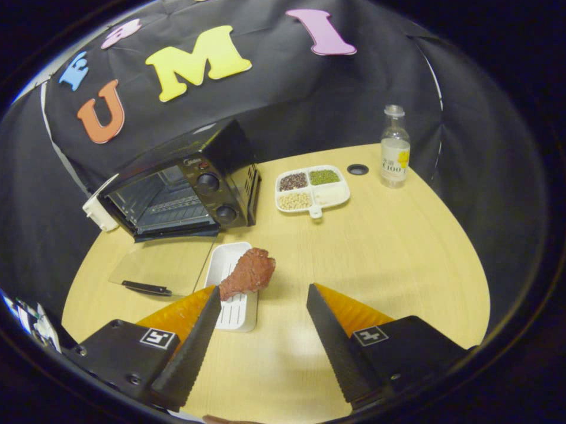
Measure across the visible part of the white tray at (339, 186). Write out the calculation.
True span: about 16.3 cm
Opposite edges: (275, 198), (348, 187)
Apparent span = sqrt((348 - 275)^2 + (198 - 187)^2) = 74 px
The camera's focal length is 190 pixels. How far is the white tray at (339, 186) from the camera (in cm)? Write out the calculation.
Distance from the camera = focal length * true span / apparent span = 190 * 16.3 / 74 = 41.9 cm
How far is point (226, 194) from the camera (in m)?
0.31
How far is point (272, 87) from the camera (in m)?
0.49
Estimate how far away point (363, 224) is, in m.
0.31
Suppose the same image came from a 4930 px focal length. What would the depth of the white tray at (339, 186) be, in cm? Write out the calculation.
Distance from the camera = focal length * true span / apparent span = 4930 * 16.3 / 74 = 1085.9 cm
